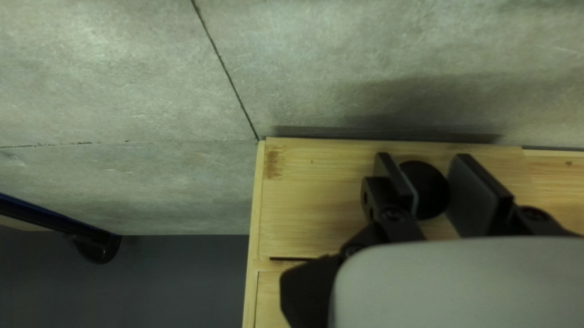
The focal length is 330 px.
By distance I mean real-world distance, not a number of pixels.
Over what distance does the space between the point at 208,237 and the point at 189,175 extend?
277 mm

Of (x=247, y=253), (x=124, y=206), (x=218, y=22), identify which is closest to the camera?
(x=218, y=22)

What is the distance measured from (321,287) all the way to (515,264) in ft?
0.162

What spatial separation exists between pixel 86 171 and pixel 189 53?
7.95 inches

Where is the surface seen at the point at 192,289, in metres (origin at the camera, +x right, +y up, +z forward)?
(-0.159, -0.201, 0.522)

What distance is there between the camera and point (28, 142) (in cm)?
23.9

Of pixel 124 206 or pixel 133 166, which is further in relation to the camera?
pixel 124 206

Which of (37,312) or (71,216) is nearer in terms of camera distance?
(71,216)

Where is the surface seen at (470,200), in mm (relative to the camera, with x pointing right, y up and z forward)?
(75, -15, 136)

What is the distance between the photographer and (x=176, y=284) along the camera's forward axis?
52.8 cm

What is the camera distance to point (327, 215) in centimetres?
17.5

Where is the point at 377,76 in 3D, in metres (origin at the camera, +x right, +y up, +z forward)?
(0.043, 0.044, 0.162)

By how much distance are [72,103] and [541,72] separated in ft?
0.825

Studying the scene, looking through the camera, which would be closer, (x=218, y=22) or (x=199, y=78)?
(x=218, y=22)

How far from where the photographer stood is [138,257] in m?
0.549

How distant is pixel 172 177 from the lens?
0.294 m

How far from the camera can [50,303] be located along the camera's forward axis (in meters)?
0.554

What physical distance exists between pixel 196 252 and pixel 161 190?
0.786ft

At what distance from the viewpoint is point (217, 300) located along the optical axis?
0.513 meters

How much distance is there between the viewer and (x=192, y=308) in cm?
51.5

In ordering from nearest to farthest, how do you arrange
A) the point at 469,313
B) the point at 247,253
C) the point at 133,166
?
1. the point at 469,313
2. the point at 133,166
3. the point at 247,253

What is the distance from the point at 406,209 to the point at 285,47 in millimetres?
87

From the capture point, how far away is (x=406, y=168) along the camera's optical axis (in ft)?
0.553
